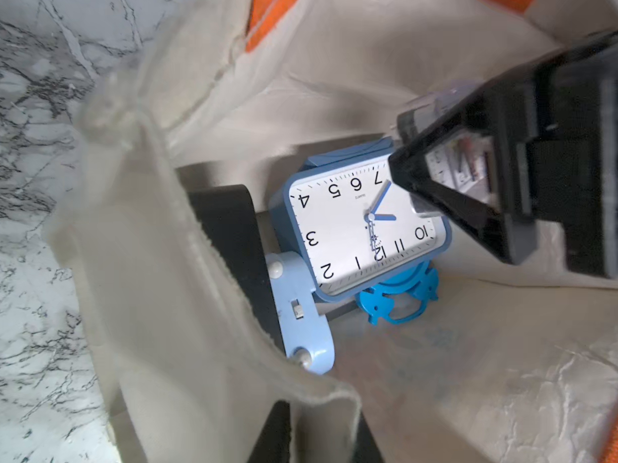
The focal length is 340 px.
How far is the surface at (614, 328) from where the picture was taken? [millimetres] 203 millimetres.
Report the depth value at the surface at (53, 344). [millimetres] 240 millimetres.
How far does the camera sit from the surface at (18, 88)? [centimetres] 24.7 centimetres.
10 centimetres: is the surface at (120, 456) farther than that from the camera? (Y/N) Y.
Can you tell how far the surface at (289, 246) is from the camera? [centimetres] 26.4 centimetres.
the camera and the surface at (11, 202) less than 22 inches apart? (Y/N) Y.
